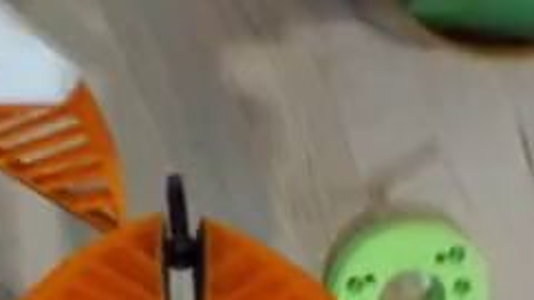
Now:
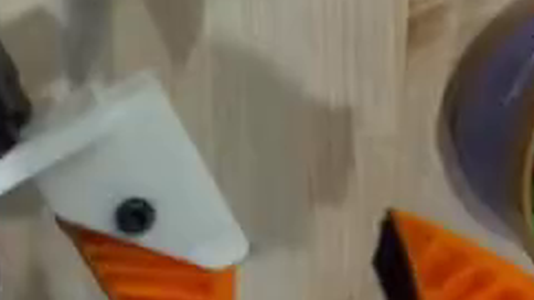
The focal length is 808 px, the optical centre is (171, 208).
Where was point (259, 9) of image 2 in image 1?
out of view
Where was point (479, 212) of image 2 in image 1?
[394, 31]
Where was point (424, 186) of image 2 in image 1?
[331, 26]
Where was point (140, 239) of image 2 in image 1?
out of view
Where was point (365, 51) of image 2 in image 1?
out of view
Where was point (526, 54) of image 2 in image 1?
out of view
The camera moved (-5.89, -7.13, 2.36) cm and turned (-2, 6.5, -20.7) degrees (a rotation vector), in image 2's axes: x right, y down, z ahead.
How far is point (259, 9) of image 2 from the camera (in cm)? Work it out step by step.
Match in image 1: out of view, so can't triangulate
Depth ≈ 36.9 cm
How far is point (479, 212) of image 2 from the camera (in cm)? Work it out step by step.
Match in image 1: (394, 31)
Lens distortion: small
Without the rotation = (394, 31) rotated by (2, -6.5, 20.7) degrees = (352, 80)
Disparity in y = 80 − 212 = -132 px
Pixels from centre = 80 − 208 = -128 px
Depth = (focal length × move down − pixels from centre × move ahead) / disparity = (808 × (-7.13) − (-128) × 2.36) / (-132) = (-5761.04 − (-302.08)) / (-132) = -5458.96 / (-132) = 41.4 cm
